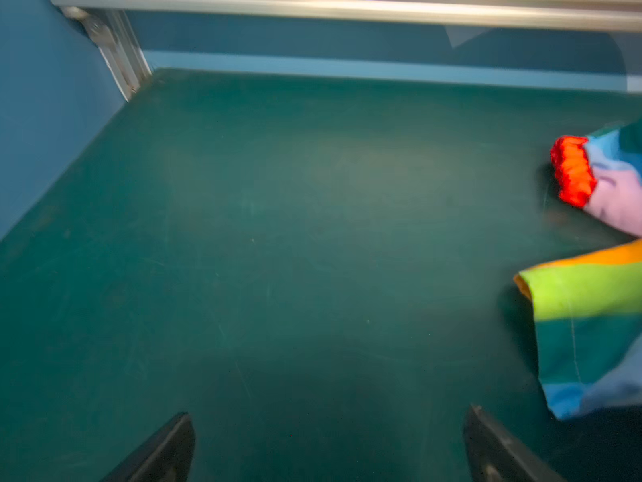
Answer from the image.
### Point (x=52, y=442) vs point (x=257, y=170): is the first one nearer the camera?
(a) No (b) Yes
(b)

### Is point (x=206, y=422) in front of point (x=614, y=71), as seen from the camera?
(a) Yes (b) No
(a)

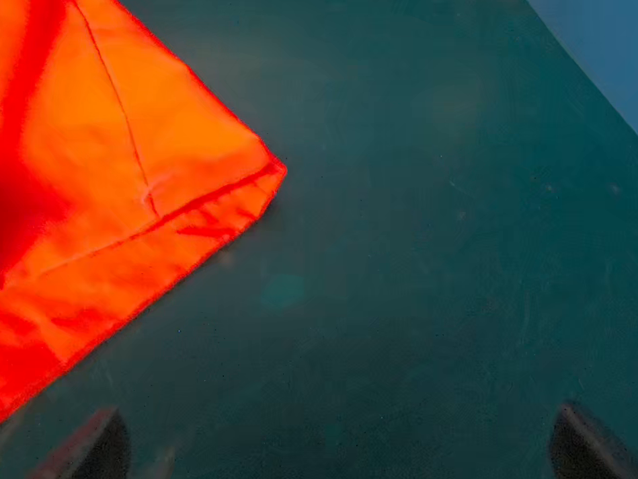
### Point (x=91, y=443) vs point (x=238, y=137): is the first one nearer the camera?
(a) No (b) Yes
(b)

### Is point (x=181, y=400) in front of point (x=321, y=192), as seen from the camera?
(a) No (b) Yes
(b)

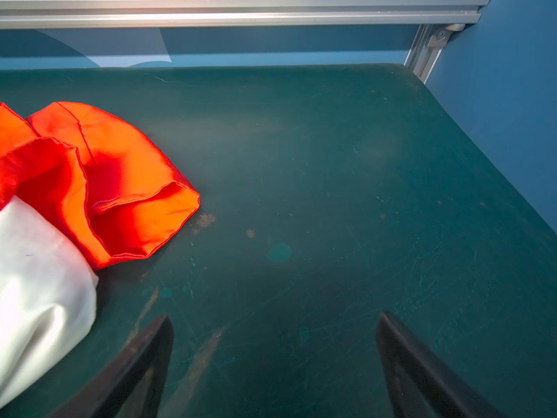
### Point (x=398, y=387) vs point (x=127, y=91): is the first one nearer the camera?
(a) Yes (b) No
(a)

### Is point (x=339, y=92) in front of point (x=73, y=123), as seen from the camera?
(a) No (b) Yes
(a)

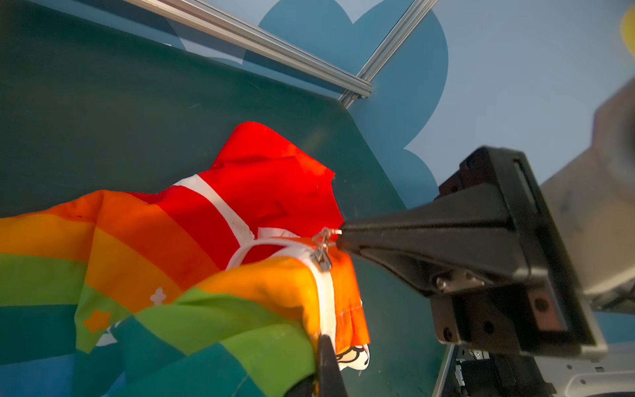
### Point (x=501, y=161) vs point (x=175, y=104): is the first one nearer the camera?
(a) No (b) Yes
(b)

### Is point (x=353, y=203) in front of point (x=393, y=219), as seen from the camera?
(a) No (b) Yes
(a)

